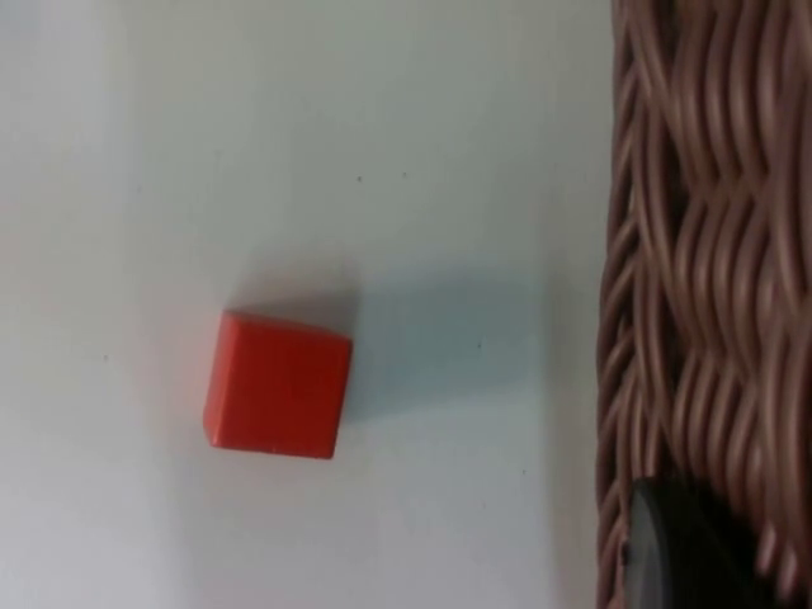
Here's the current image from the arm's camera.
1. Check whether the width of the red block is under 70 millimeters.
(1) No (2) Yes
(2)
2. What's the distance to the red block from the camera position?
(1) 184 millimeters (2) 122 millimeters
(1)
